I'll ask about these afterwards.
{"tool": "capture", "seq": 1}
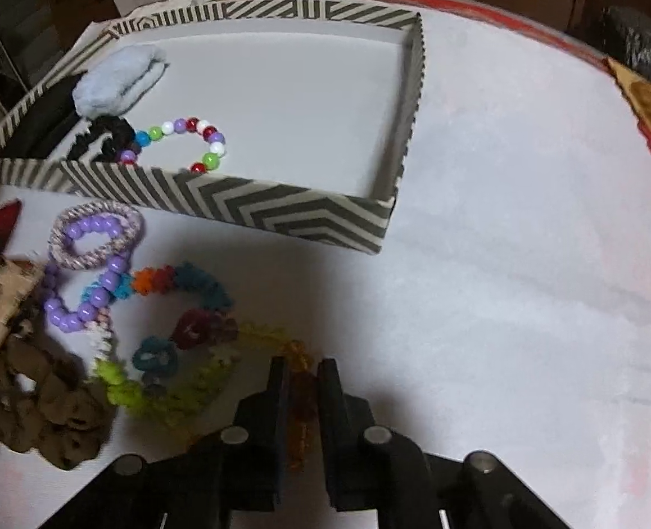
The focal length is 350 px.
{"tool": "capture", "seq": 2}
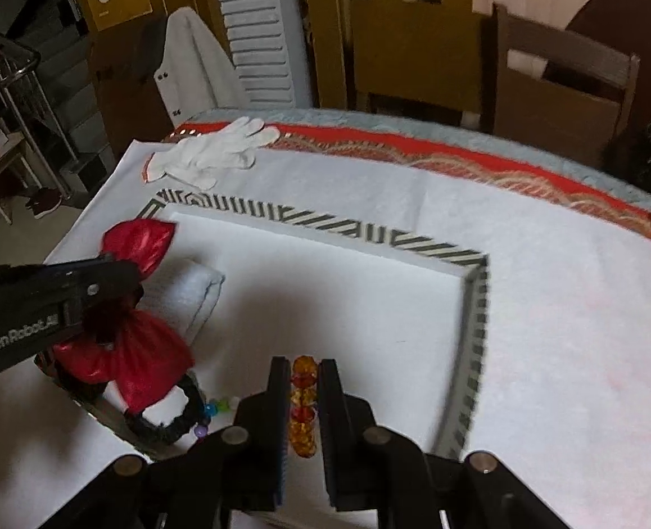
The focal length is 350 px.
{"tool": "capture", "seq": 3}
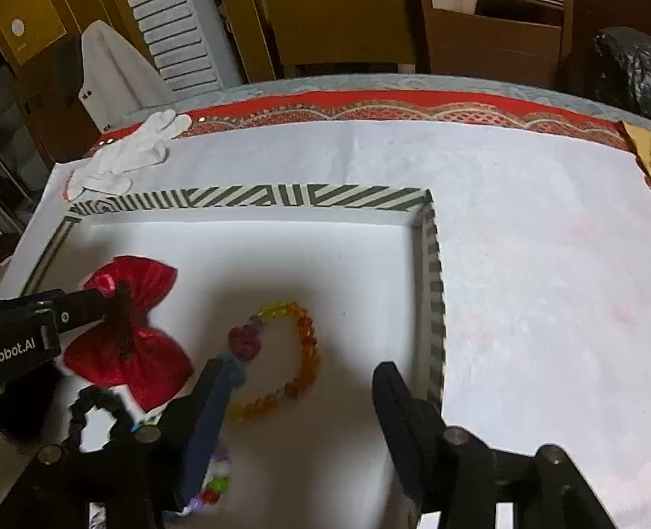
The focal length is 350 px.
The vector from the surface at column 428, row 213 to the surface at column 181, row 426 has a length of 18 cm.
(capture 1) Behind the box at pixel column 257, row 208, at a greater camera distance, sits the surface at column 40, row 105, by 4 cm.
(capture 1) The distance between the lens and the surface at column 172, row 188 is 14 cm.
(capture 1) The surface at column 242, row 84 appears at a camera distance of 22 cm.
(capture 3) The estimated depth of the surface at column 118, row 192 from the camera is 33 cm.
